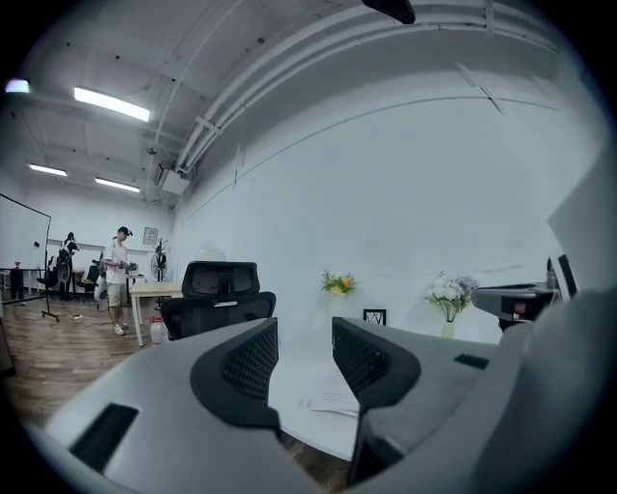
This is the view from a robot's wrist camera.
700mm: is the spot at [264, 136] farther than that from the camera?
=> yes
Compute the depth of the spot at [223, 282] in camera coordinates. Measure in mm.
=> It's about 513mm away.
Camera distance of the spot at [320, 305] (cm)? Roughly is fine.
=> The camera is 84cm from the spot at [320, 305].
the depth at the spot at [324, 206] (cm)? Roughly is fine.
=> Approximately 91cm.
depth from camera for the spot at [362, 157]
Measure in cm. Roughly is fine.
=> It's about 81cm away.
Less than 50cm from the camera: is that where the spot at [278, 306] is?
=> no
